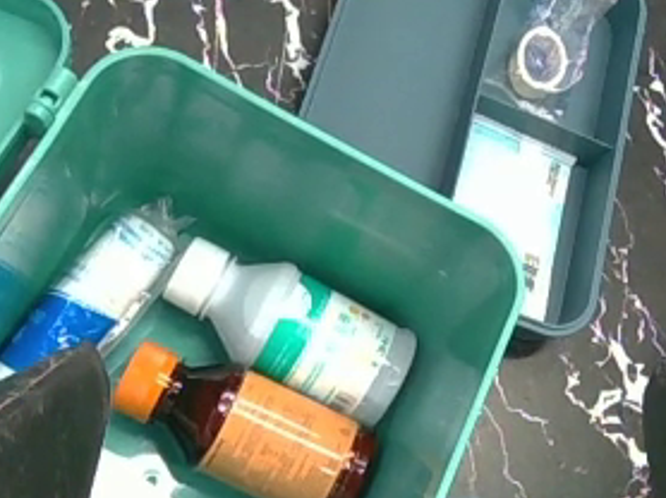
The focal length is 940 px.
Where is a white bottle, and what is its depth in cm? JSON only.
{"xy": [283, 324], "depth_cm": 36.3}
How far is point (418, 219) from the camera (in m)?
0.33
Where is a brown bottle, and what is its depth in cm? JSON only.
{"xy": [245, 429], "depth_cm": 34.6}
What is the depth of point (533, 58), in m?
0.49
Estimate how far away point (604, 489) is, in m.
0.43
